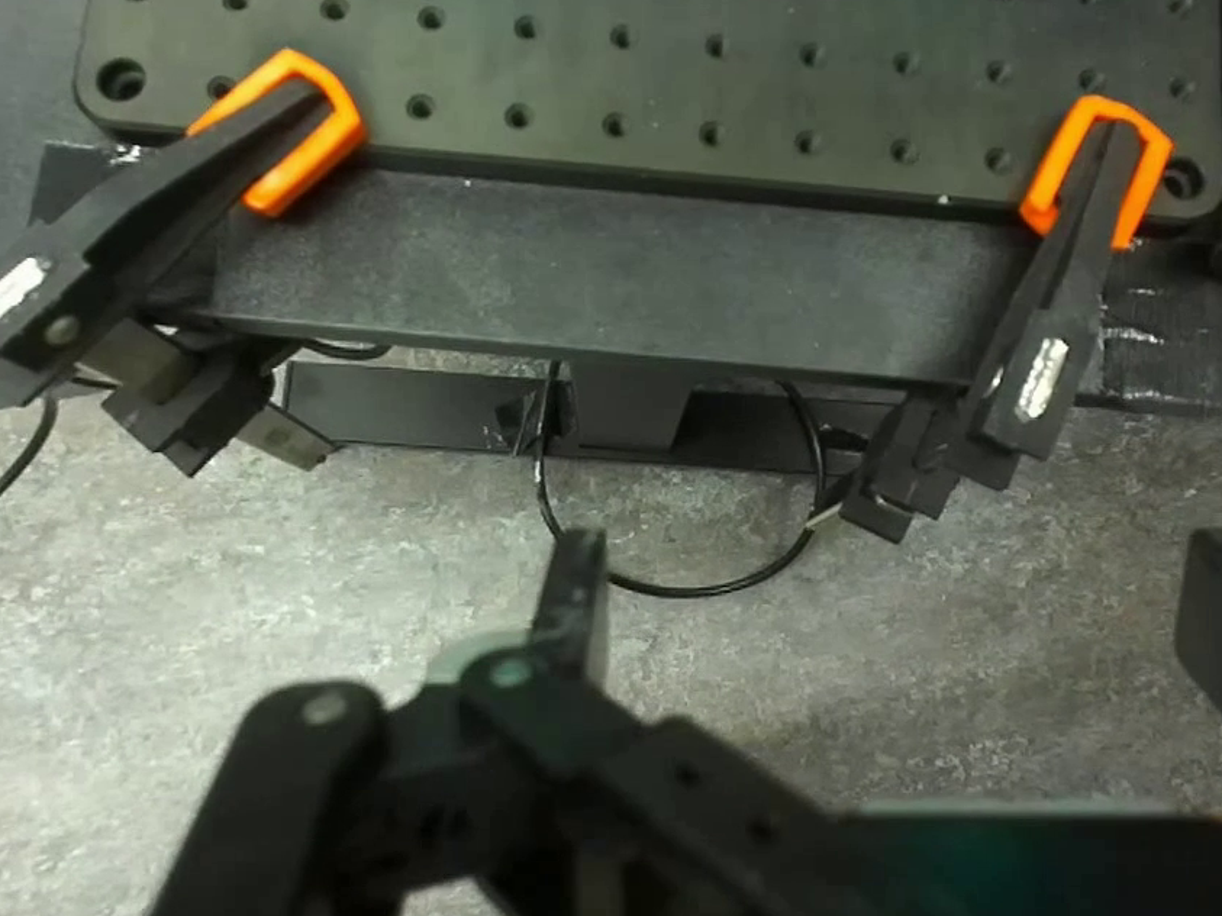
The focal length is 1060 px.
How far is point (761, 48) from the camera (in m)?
0.28
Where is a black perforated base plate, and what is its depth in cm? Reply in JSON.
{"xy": [826, 58], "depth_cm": 27.7}
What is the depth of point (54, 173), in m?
0.28
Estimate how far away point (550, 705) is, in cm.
11.0
